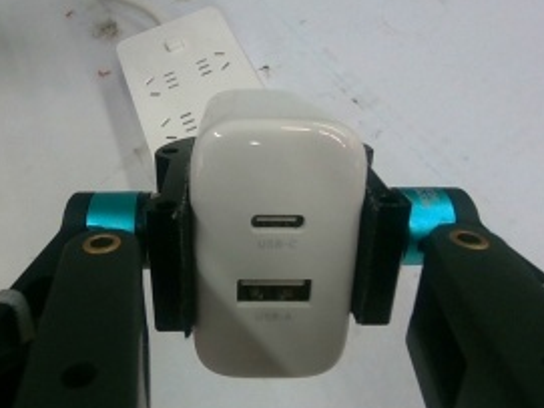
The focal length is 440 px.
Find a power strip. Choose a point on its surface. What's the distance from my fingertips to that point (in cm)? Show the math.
Where the fingertips would meet: at (258, 222), depth ~ 11.2 cm
Power strip: at (185, 61), depth ~ 31.8 cm
Forward = object depth - fingertip depth = 31.8 - 11.2 = 20.6 cm
Right of the fingertips ~ -3.7 cm
Down from the fingertips ~ -10.5 cm
Straight-line distance = sqrt(forward**2 + right**2 + down**2) = sqrt(20.6**2 + (-3.7)**2 + (-10.5)**2) = 23.4 cm
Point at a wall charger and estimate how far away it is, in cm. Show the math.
Position in the image: (280, 159)
Edge pixels: (195, 234), (356, 234)
Size in pixels = 356 - 195 = 161 px
Real size ~ 3.0 cm
Depth = focal length * real size / size in pixels = 440 * 3.0 / 161 = 8.2 cm
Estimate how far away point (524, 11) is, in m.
0.326
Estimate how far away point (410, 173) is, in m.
0.277
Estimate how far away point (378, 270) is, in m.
0.083
